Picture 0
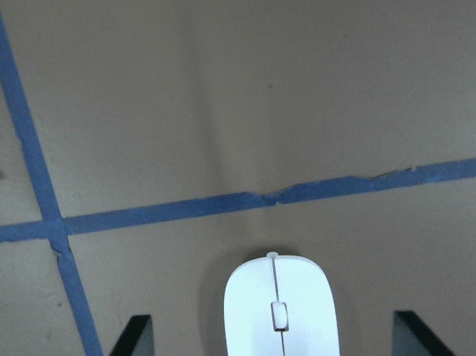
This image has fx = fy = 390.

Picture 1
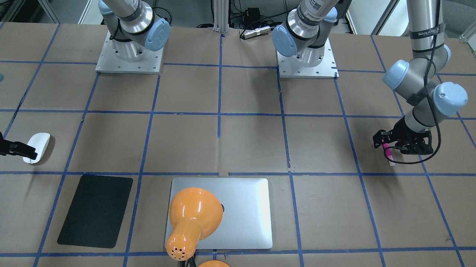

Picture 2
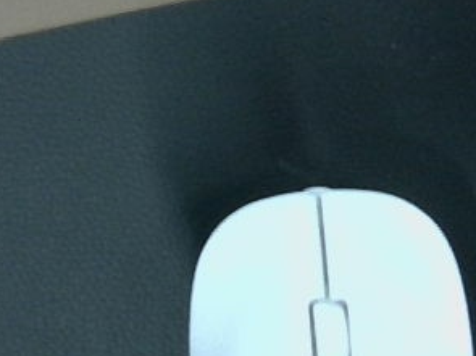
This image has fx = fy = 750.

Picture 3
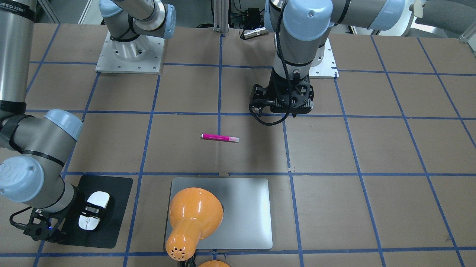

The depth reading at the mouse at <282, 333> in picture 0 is 0.196 m.
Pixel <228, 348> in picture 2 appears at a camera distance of 0.157 m.
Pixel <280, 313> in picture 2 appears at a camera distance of 0.155 m.
